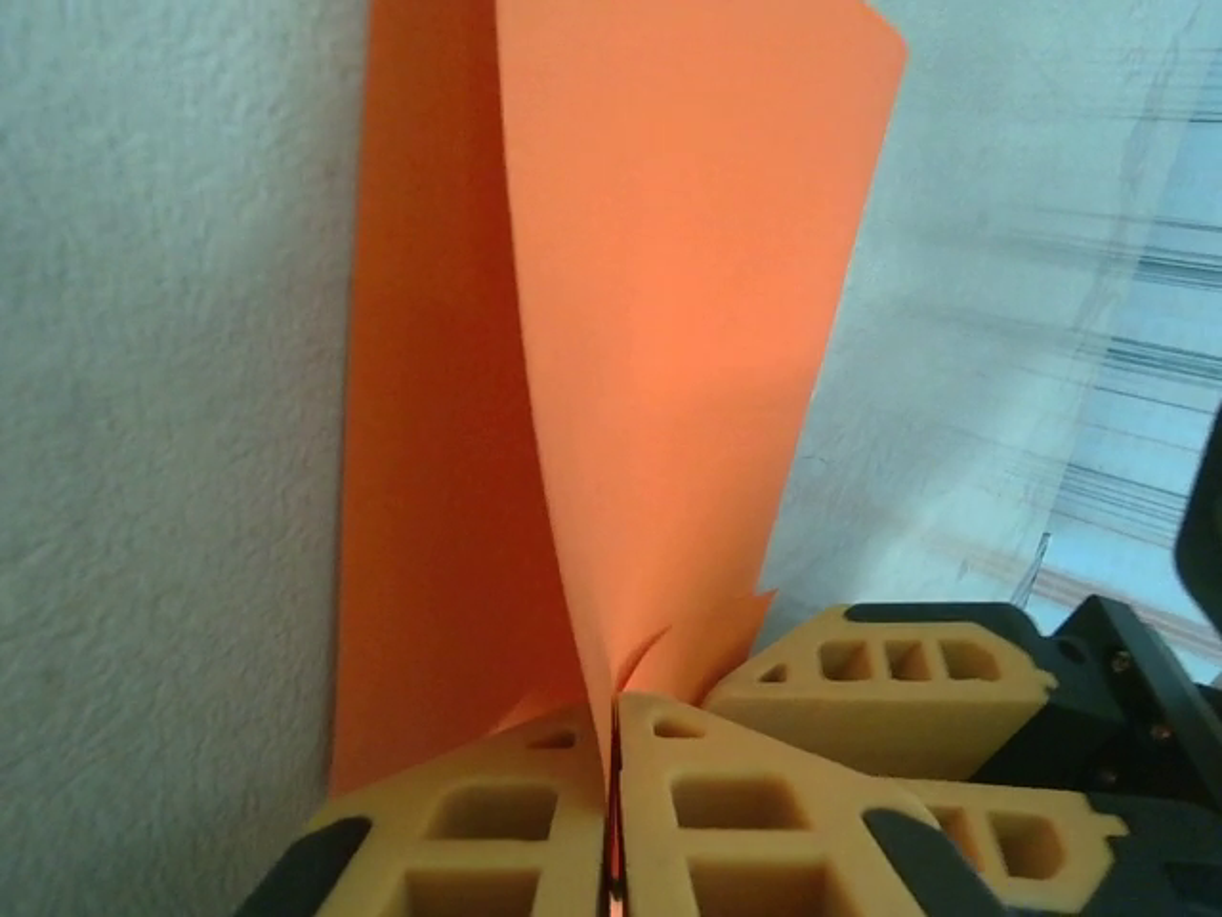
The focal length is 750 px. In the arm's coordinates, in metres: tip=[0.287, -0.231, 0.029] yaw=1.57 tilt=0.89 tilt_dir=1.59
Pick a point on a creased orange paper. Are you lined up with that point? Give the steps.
Creased orange paper: pixel (684, 151)
Spot straight below the gripper: (536, 680)
Offset right in the picture ~ 0.030 m
Offset up in the picture ~ 0.066 m
Picture right, in the arm's axes = (cos(yaw), sin(yaw)) = (cos(1.57), sin(1.57)) = (0.001, 1.000)
Picture up, in the arm's axes = (-sin(yaw), cos(yaw)) = (-1.000, 0.001)
Move = offset right * picture right + offset up * picture up = 0.030 * (0.001, 1.000) + 0.066 * (-1.000, 0.001) = (-0.066, 0.030) m
Target = tip + move = (0.287, -0.231) + (-0.066, 0.030) = (0.221, -0.201) m
Distance to move = sqrt((-0.066)**2 + 0.030**2) = 0.072 m
Lined up (within 0.02 m)? 0.072 >= 0.02, so no
